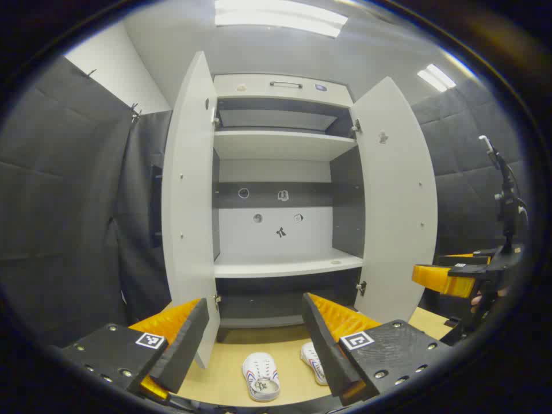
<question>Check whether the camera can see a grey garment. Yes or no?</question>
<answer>No</answer>
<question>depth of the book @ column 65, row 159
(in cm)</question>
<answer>No book in view, so I can't say.</answer>
<question>depth of the white shoe cabinet @ column 284, row 195
(in cm)</question>
<answer>That's 77.6 cm.</answer>
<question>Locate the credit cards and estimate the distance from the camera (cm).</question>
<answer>I'd need a view that shows the credit cards, and this one doesn't.</answer>
<question>From the camera, how far is pixel column 285, row 209 (cm)?</question>
<answer>It's 77.4 cm away.</answer>
